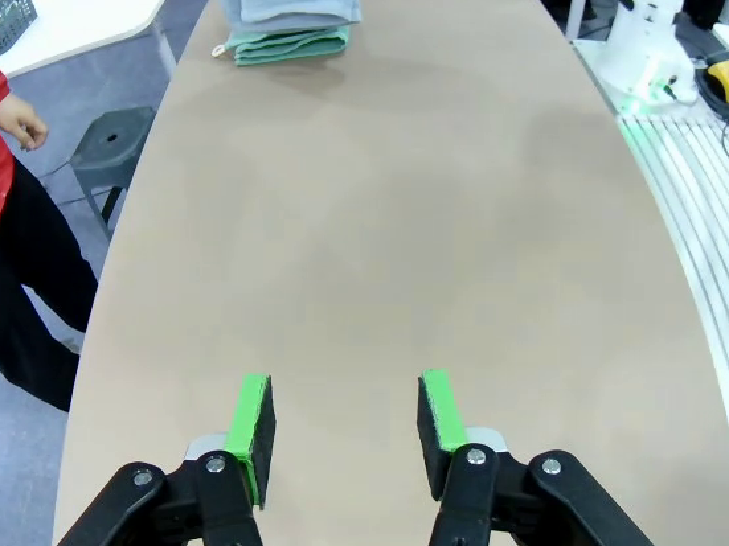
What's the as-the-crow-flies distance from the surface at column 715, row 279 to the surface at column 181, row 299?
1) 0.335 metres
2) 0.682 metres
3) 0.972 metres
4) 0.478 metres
2)
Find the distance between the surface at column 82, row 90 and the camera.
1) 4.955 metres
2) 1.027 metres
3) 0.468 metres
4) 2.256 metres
4)
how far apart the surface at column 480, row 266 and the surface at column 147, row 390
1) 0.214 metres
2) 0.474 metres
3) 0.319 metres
3)
